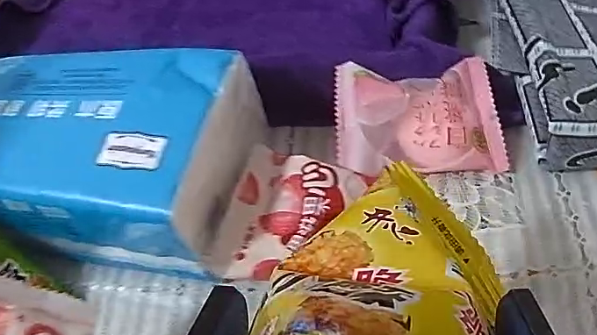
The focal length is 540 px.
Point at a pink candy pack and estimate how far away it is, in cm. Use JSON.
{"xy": [419, 117], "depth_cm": 22.5}
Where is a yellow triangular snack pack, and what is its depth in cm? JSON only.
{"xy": [370, 319], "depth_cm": 8.6}
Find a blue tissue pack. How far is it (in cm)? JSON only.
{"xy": [81, 144], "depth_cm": 18.3}
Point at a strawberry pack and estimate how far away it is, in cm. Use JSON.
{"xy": [291, 214], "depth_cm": 19.8}
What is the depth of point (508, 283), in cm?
19.8
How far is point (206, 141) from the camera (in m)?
0.187
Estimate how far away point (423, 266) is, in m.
0.103
